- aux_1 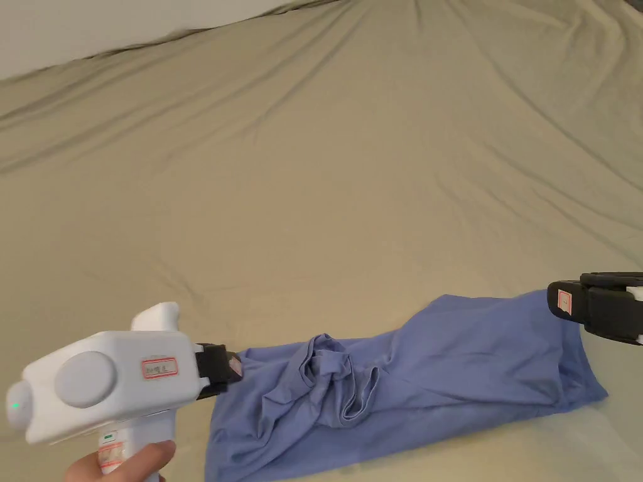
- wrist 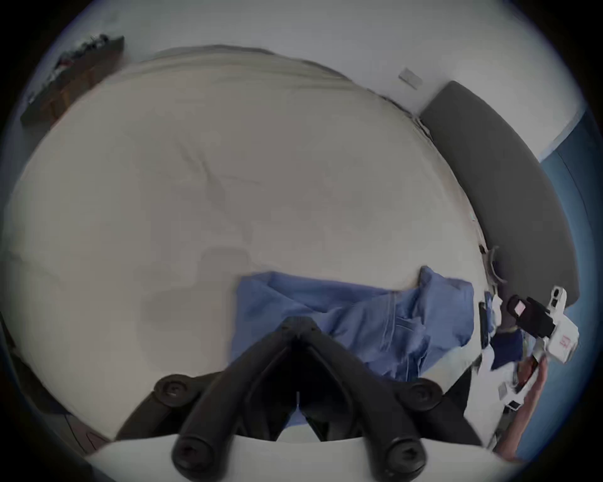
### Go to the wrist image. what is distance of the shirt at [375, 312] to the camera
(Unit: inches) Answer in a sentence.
The shirt at [375, 312] is at a depth of 7.5 in.

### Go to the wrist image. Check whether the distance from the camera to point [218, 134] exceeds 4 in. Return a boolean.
True

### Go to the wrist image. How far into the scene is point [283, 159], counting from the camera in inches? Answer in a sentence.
The camera sees point [283, 159] at a depth of 10.0 in.

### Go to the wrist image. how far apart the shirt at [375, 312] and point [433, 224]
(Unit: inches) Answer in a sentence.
The segment joining the shirt at [375, 312] and point [433, 224] has a length of 11.8 in.

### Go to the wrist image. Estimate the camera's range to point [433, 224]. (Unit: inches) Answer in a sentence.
Point [433, 224] lies at roughly 13.6 in from the camera.

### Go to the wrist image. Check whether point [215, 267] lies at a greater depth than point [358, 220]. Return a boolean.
False

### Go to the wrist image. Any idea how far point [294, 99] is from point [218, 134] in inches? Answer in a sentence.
Point [294, 99] and point [218, 134] are 10.4 in apart.

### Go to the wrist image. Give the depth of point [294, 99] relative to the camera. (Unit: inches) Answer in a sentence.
Point [294, 99] lies at roughly 14.5 in from the camera.

